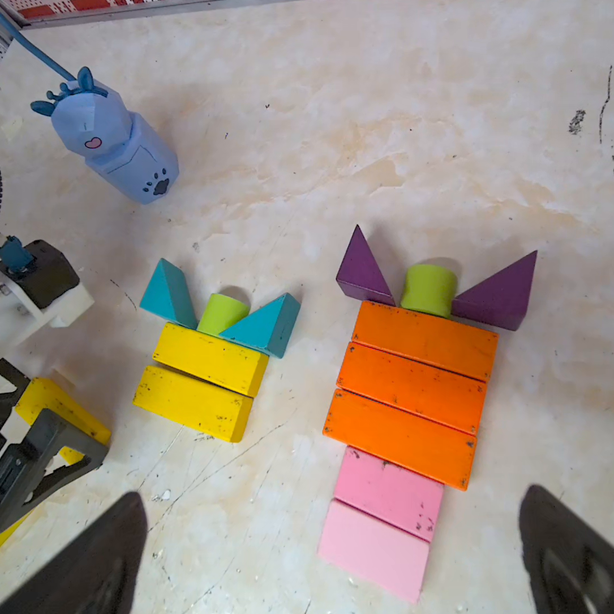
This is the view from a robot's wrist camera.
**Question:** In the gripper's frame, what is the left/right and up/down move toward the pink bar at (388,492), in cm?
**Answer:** To center the pink bar at (388,492) on the tool axis, the gripper moves 3.5 centimeters to the right and 10.3 centimeters down.

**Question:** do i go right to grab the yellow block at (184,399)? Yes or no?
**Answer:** no

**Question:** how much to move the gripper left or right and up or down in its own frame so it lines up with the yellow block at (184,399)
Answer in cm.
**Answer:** Move 10.4 centimeters to the left and 9.5 centimeters down.

